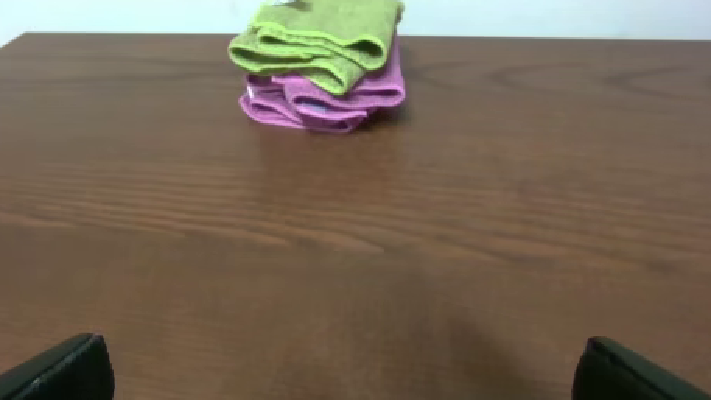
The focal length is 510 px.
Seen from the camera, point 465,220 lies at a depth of three hundred forty-eight millimetres.
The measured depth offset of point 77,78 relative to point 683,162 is one hundred fifty-two millimetres.
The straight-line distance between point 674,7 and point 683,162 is two hundred sixty-seven millimetres.
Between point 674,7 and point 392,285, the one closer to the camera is point 392,285.
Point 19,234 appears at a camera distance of three hundred fifty-one millimetres.
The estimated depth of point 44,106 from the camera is four hundred ninety-four millimetres.
